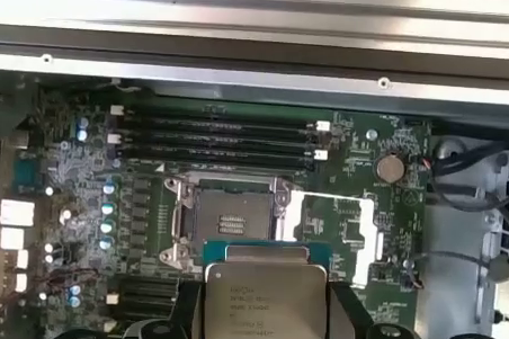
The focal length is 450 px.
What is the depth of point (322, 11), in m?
0.176
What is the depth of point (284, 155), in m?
0.330
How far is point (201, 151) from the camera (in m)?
0.331
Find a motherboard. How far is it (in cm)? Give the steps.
Position in the image: (145, 176)
Opposite edges: (46, 213), (424, 203)
Span in the image = √((424 − 46)² + (213 − 203)²) = 378 px
Real span ≈ 28.3 cm
Depth = focal length × real span / span in the image = 450 × 28.3 / 378 = 33.7 cm
